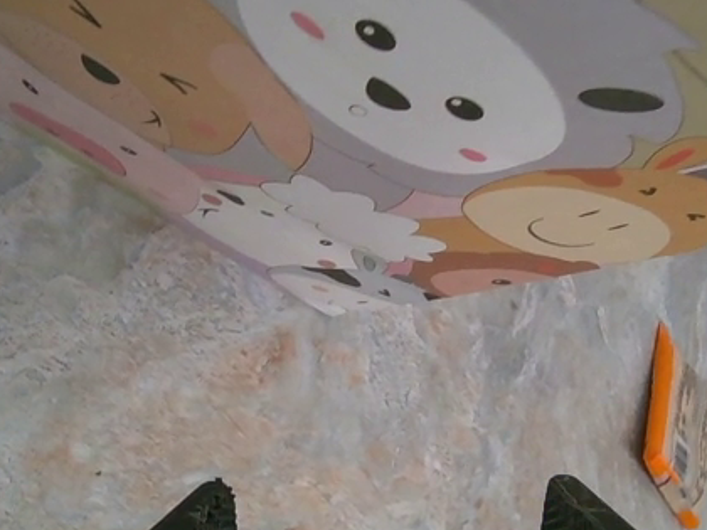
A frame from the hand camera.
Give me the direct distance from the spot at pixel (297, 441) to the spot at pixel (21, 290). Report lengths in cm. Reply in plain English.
The distance from the spot at pixel (297, 441) to the spot at pixel (21, 290) is 9.9 cm.
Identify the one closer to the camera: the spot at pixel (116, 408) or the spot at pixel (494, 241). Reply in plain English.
In this photo, of the spot at pixel (116, 408) and the spot at pixel (494, 241), the one closer to the camera is the spot at pixel (494, 241).
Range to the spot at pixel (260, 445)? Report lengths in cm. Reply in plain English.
As far as I can tell, the spot at pixel (260, 445) is 21.6 cm from the camera.
